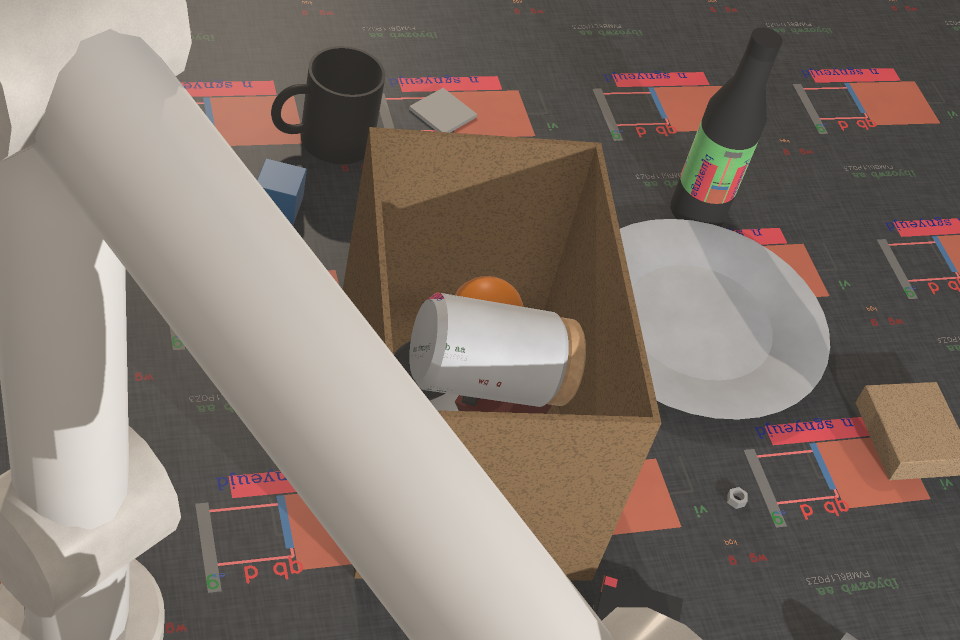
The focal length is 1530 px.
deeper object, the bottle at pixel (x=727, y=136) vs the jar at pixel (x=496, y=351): the bottle
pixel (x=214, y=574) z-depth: 1.22 metres
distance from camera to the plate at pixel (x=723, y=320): 1.50 metres
